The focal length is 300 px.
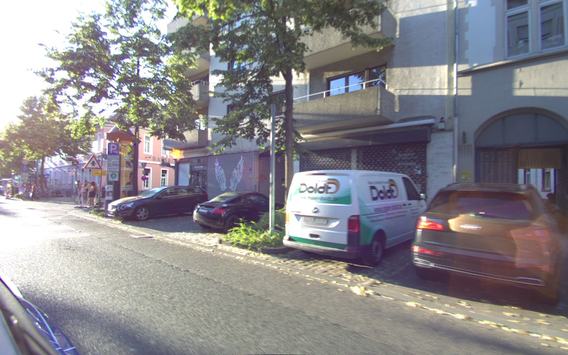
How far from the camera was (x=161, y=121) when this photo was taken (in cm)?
1423

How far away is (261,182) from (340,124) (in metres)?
6.68

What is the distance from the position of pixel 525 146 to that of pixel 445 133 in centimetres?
273

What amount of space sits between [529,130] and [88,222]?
16596 millimetres

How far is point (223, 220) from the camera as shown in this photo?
930 cm

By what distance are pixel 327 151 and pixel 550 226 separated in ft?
33.2

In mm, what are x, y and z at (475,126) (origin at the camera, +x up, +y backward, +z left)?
(1614, -9857, -6552)

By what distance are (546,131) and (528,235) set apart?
24.3 feet

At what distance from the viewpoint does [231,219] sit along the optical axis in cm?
953

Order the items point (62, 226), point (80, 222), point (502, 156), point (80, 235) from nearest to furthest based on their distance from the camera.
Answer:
point (80, 235) < point (502, 156) < point (62, 226) < point (80, 222)

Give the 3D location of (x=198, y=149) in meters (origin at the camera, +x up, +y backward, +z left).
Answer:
(1.80, -20.40, 5.61)

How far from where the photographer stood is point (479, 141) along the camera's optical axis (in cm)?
995

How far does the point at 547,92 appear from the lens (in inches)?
343

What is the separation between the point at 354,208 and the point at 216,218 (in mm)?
5173

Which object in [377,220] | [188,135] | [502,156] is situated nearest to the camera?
[377,220]

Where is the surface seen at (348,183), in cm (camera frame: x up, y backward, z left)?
(-13, -554, -130)

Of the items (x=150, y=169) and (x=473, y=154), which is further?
(x=150, y=169)

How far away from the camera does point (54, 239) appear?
8342 mm

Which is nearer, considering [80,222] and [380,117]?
[380,117]

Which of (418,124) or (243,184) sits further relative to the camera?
(243,184)

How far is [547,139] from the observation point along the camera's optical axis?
29.9 feet

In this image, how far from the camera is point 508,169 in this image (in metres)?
9.72

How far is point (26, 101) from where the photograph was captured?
3213 centimetres
